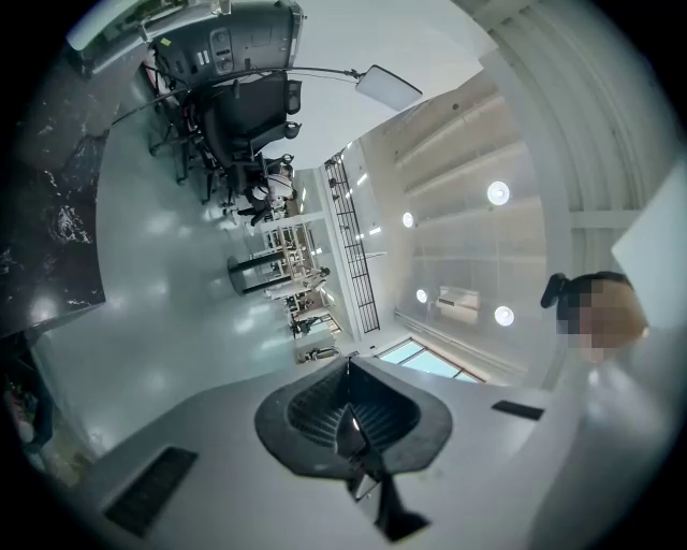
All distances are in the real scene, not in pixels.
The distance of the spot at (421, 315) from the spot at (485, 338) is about 2.88 m.
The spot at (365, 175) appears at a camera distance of 6.42 m.
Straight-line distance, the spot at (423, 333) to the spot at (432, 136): 7.25 m.
